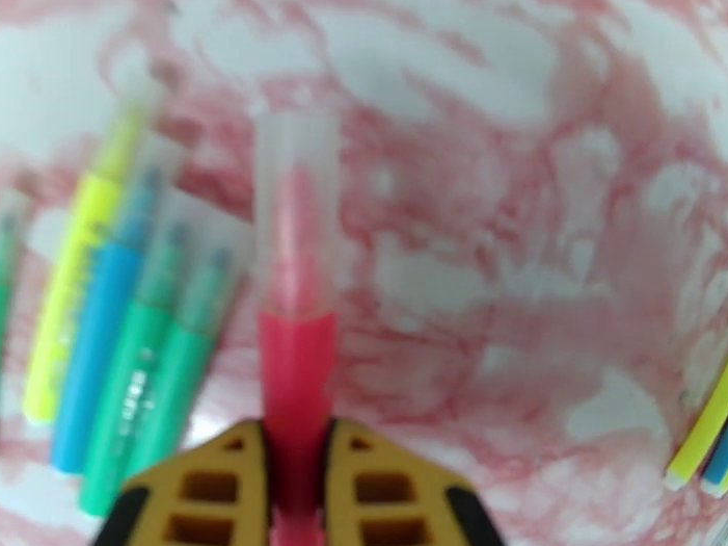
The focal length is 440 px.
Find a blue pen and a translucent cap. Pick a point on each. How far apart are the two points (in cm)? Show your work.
Blue pen: at (123, 254), depth ≈ 12.4 cm
Translucent cap: at (298, 144), depth ≈ 7.7 cm
Gap in the image plane ≈ 5.8 cm
Depth gap = 12.4 - 7.7 = 4.7 cm
Distance = √(gap in the image plane² + depth gap²) = √(5.8² + 4.7²) = 7.5 cm
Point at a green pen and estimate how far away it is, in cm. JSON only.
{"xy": [4, 236], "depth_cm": 13.2}
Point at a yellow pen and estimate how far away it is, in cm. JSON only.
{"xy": [99, 192], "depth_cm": 12.5}
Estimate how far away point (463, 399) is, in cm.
12.6
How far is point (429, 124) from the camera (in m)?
0.130
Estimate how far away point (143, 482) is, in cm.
6.2
